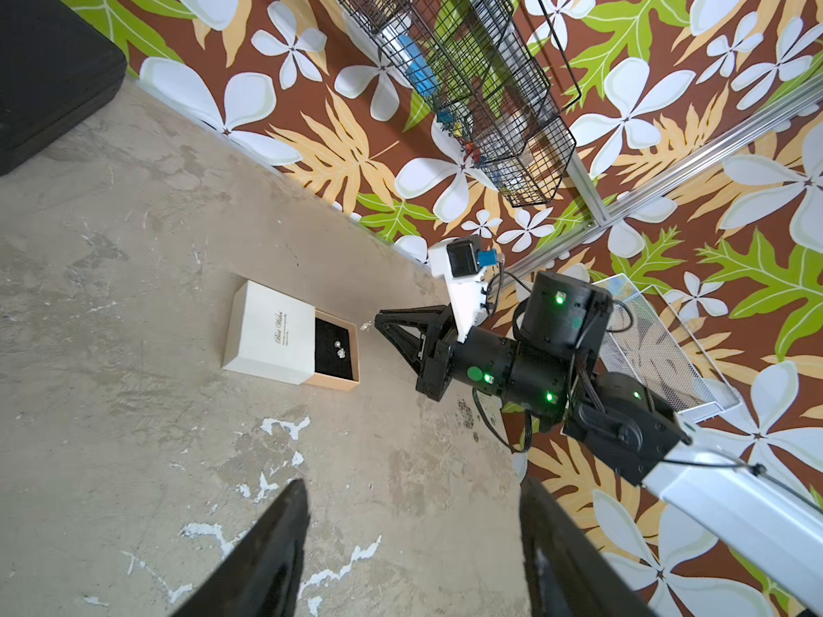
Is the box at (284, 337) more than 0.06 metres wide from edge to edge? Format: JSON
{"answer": true}
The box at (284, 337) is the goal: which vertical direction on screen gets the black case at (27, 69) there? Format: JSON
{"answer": "down"}
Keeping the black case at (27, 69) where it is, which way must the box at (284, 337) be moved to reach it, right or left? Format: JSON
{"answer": "left"}
